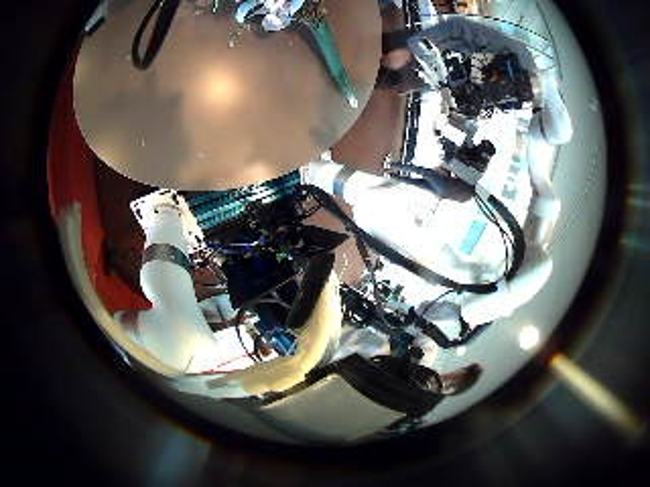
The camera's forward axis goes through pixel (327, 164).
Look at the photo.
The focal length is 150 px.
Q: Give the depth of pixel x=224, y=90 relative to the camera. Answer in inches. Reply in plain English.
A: The distance from the camera to pixel x=224, y=90 is 8 in.
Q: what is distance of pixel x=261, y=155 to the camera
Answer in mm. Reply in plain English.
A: Pixel x=261, y=155 is at a depth of 300 mm.
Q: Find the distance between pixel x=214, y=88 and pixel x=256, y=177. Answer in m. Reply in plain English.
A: In the real scene, pixel x=214, y=88 and pixel x=256, y=177 are separated by 0.19 m, point to point.
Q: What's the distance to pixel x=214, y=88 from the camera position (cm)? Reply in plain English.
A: Along the camera's viewing axis, pixel x=214, y=88 is 20 cm out.
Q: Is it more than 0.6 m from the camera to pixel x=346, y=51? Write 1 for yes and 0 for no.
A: 0
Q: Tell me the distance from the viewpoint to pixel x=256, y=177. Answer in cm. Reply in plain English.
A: The range from the camera to pixel x=256, y=177 is 31 cm.
